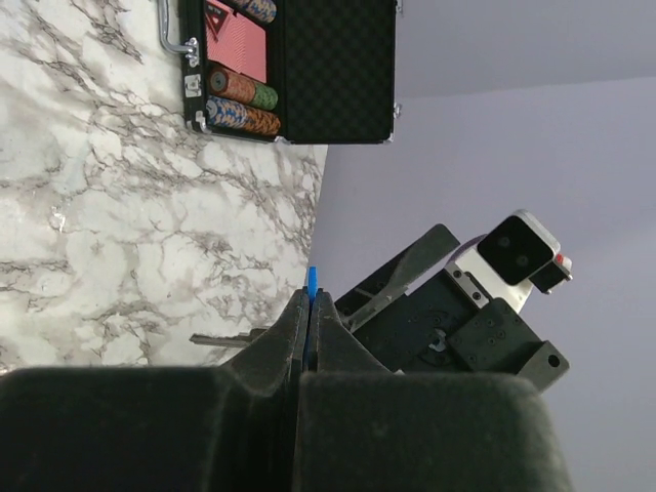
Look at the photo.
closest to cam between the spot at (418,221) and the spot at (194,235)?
spot at (194,235)

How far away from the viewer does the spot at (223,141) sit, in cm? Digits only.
64.8

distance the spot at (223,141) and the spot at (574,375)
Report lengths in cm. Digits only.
77.1

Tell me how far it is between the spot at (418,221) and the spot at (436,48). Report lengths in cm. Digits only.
37.8

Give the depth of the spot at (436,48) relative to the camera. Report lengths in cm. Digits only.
85.8

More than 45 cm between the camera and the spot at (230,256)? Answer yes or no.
Yes.

